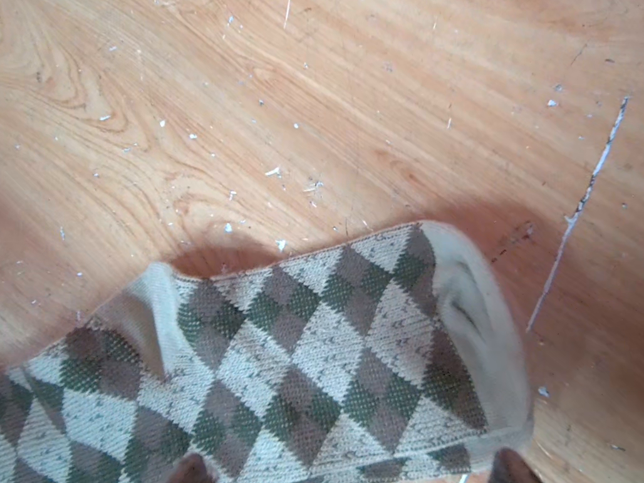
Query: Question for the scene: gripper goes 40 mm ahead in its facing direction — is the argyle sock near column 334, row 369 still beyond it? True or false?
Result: True
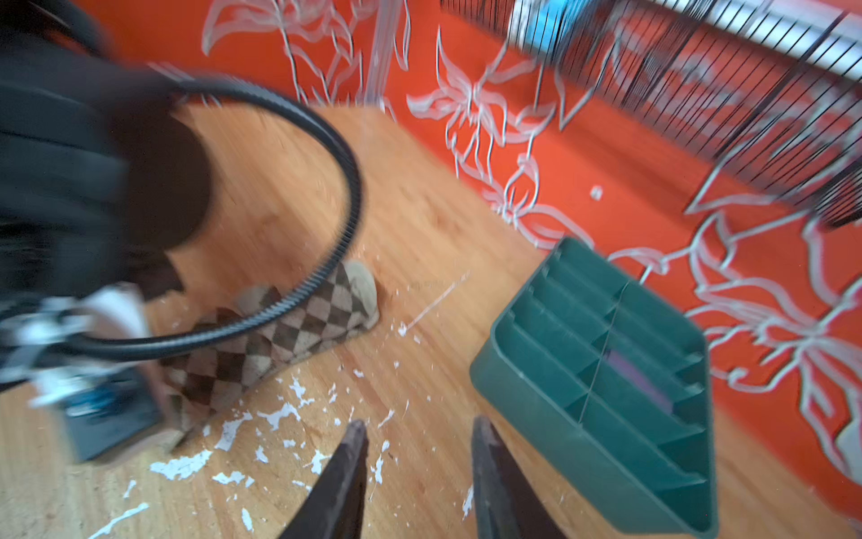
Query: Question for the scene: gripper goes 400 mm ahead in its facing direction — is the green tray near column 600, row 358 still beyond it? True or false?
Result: False
